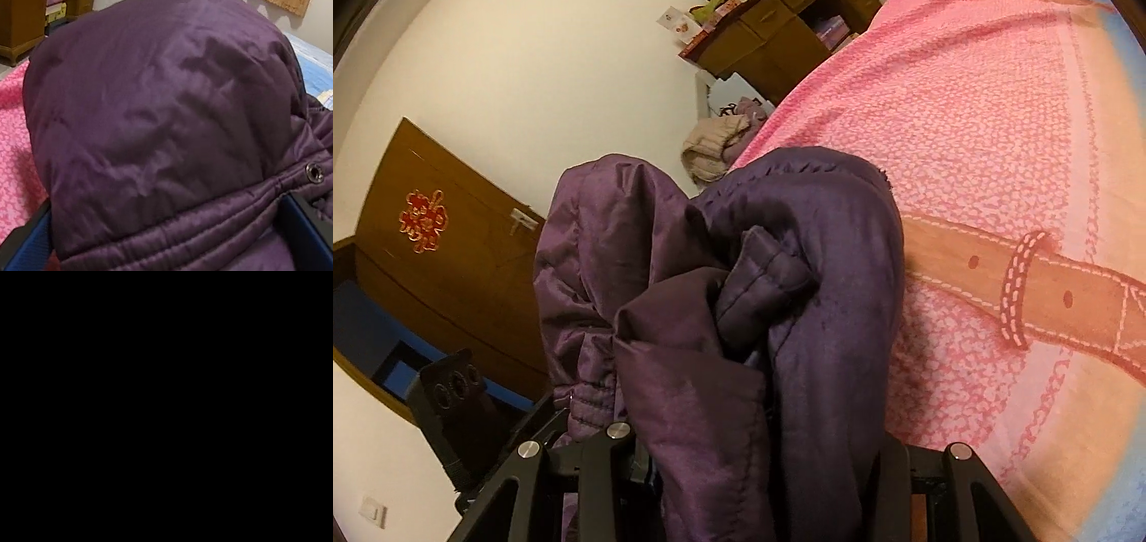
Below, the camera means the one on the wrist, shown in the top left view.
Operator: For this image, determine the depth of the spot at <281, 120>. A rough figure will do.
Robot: I'd estimate 10 cm.
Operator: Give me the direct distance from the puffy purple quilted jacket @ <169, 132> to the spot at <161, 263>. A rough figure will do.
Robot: Just about 4 cm.
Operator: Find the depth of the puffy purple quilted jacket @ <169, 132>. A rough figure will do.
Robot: It's 8 cm away.
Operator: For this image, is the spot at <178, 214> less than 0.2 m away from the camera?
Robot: Yes.
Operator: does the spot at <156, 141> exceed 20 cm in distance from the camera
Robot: No.
